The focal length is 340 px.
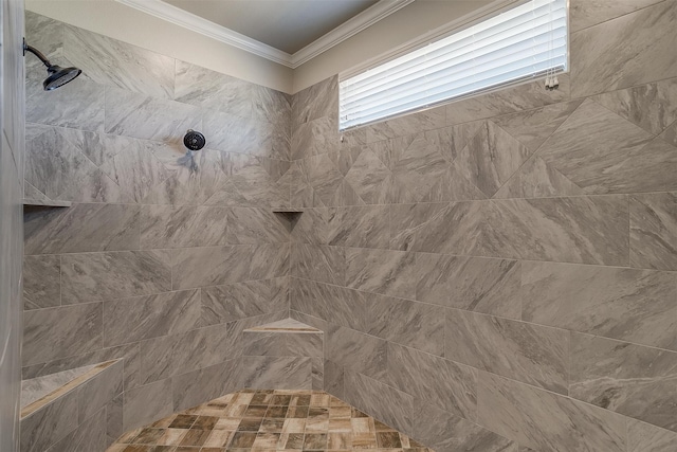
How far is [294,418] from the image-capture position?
85.4 inches

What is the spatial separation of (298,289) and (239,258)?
0.55 meters

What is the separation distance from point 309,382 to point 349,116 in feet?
6.53

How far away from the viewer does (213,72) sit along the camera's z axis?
245 cm

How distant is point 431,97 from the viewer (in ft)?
6.40

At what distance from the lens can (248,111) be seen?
104 inches

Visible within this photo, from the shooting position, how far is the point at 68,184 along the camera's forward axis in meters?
1.86

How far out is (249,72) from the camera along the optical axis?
266 centimetres

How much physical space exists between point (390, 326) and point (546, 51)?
5.37 ft

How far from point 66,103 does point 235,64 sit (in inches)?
45.3

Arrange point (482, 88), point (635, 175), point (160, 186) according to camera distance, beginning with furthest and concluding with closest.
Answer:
point (160, 186) → point (482, 88) → point (635, 175)

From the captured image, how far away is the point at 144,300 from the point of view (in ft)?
7.02

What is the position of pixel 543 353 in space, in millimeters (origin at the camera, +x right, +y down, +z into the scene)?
(902, 560, 1504)

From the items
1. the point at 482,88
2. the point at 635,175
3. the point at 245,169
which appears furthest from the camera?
the point at 245,169

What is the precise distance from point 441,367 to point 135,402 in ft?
5.98

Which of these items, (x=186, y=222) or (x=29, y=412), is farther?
(x=186, y=222)

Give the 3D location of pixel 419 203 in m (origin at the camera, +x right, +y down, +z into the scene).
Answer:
(0.47, -0.13, 1.99)

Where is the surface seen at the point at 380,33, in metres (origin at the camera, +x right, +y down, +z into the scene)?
(0.27, -1.26, 2.23)

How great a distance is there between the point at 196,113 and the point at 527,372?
2482 millimetres

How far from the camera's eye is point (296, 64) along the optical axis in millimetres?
2859

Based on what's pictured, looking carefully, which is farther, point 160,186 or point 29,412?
point 160,186

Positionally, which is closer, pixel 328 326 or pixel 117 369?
pixel 117 369

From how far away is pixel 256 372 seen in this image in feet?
8.45
